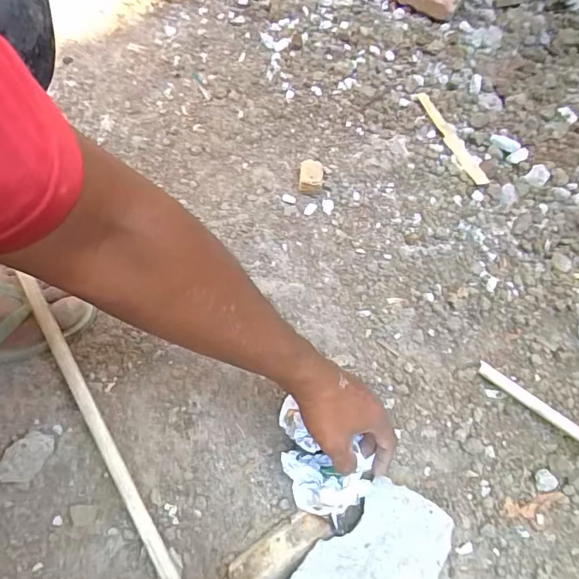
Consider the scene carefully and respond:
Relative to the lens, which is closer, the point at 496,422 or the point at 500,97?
the point at 496,422

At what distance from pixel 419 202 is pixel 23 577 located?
0.682 metres

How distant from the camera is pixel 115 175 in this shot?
275mm

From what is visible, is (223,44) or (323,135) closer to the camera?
(323,135)

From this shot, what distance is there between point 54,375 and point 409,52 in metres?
0.799

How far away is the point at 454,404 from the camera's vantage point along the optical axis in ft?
1.924

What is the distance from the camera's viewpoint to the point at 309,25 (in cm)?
90.0

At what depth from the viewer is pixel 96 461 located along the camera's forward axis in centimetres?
52.0

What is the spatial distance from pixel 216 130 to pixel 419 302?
17.07 inches

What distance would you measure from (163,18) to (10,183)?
33.87 inches

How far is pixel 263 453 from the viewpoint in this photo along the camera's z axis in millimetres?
546

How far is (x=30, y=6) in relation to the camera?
0.893 ft

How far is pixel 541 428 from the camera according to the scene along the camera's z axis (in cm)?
58.4

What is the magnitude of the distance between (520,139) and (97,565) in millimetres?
845

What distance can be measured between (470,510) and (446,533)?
78 mm

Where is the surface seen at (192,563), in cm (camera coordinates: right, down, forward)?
(-10.2, 28.8, 49.3)

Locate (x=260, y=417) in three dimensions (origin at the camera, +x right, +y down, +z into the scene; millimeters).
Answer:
(-35, 154, 562)

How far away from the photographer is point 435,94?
0.817 metres

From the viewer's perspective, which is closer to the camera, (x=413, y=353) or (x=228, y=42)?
(x=413, y=353)

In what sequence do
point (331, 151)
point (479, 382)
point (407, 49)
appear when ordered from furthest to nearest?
point (407, 49) > point (331, 151) > point (479, 382)

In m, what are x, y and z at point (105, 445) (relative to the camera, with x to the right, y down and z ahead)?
(-0.195, 0.166, 0.495)

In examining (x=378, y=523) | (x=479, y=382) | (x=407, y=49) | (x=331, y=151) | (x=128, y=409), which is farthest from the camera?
(x=407, y=49)

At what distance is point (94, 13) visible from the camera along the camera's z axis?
92.9 centimetres
